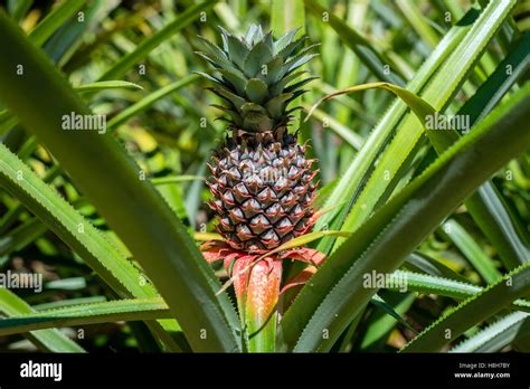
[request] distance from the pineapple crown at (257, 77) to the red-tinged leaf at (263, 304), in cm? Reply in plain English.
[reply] From the pineapple crown at (257, 77) to the red-tinged leaf at (263, 304) it is 24.4 cm.
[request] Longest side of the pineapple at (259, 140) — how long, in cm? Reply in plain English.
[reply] The true length of the pineapple at (259, 140), not its pixel size, is 24.6 cm.
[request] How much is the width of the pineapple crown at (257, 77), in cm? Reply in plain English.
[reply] The estimated width of the pineapple crown at (257, 77) is 12.1 cm.
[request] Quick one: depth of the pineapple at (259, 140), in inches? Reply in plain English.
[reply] The range from the camera to the pineapple at (259, 140) is 46.4 in.
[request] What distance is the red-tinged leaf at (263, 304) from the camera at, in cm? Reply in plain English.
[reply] From the lens, the red-tinged leaf at (263, 304) is about 111.9 cm away.
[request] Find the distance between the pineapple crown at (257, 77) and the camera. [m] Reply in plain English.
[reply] The z-distance from the camera to the pineapple crown at (257, 77) is 1.165 m.
